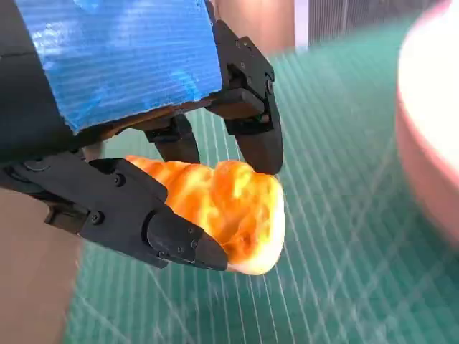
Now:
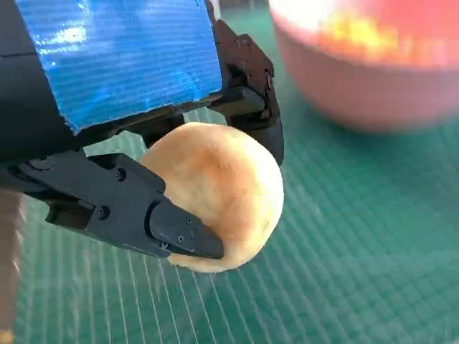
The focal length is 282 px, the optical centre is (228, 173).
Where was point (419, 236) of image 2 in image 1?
out of view
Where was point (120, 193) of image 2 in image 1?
on the gripper
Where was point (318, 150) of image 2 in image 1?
[432, 292]
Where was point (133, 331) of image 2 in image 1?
out of view
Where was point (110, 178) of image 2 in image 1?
on the gripper
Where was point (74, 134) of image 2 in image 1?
on the gripper
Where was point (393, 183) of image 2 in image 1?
out of view
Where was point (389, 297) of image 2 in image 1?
out of view
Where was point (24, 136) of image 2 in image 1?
on the gripper
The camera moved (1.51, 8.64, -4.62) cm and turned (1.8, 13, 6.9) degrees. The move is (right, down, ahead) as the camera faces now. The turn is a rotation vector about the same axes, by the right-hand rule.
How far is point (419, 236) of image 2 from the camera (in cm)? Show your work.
In image 1: out of view, so can't triangulate
Depth by eye ≈ 18.7 cm
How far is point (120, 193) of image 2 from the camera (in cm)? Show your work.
In image 1: it moves with the camera, so can't triangulate
Depth by eye ≈ 8.3 cm
